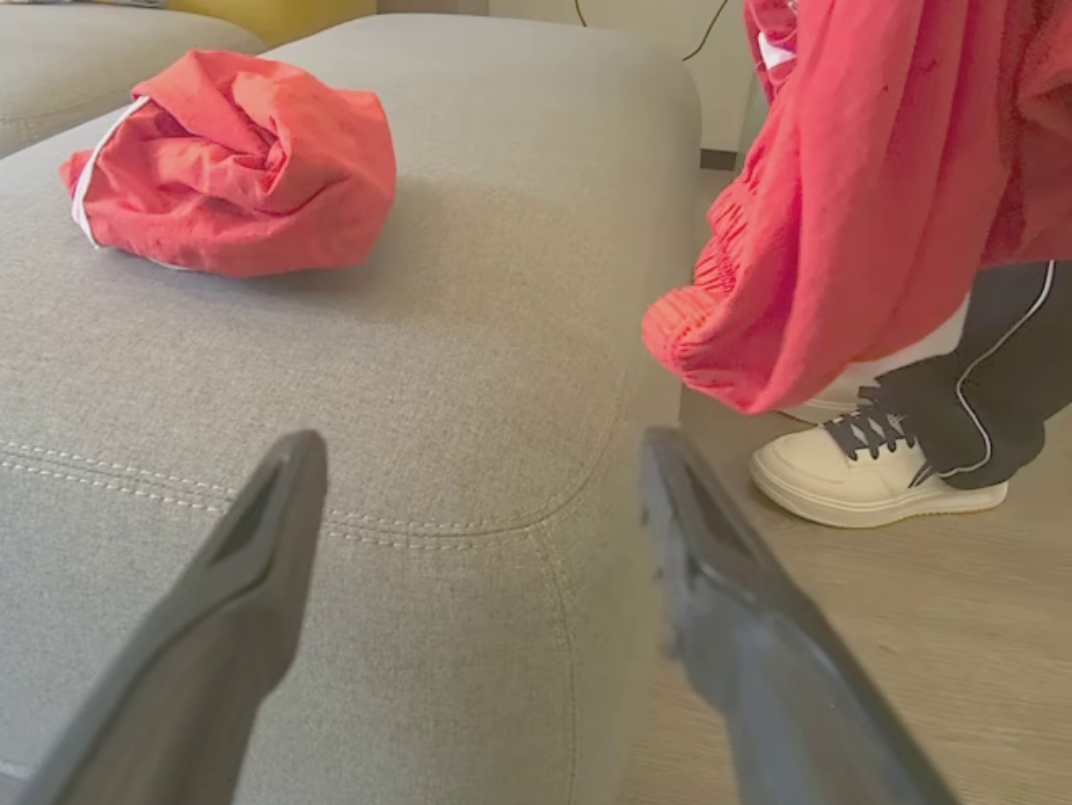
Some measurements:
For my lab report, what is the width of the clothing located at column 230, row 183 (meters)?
About 0.147 meters, judging by the image.
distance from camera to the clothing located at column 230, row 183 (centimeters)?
Close to 37.4 centimeters.
